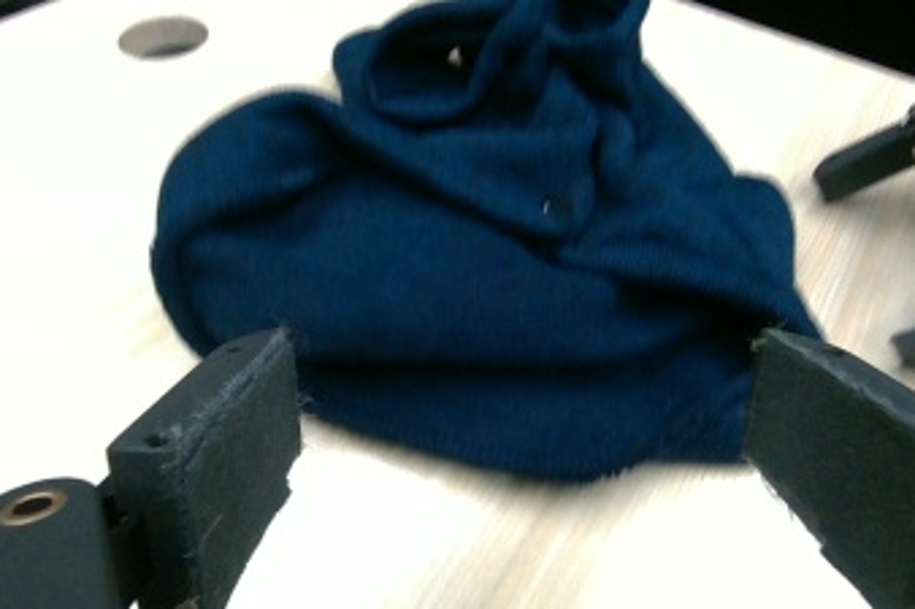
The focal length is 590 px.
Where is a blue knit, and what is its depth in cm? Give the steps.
Pixel: (507, 247)
Opposite edges: (158, 240), (791, 240)
Size in pixels = 791 - 158 = 633 px
Physical size: about 22.6 cm
Depth = focal length * physical size / size in pixels = 590 * 22.6 / 633 = 21.1 cm
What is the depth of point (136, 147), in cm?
28.2
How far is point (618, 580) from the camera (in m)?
0.178
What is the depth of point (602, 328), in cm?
19.5
